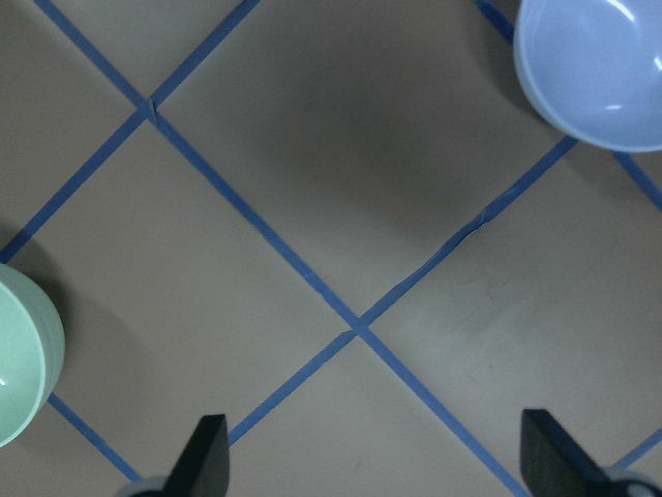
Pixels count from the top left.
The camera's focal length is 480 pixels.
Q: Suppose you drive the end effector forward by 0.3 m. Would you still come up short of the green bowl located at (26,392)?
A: nope
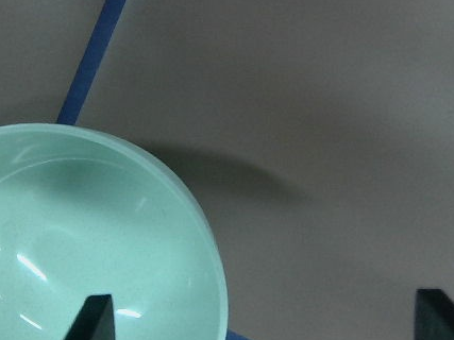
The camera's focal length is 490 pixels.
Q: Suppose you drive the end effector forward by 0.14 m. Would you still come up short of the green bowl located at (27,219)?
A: nope
